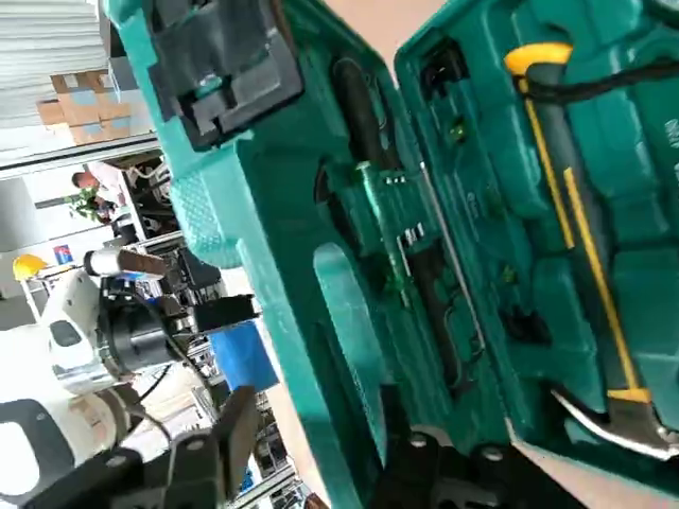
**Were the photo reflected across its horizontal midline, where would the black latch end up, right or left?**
left

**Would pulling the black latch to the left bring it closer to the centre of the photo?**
no

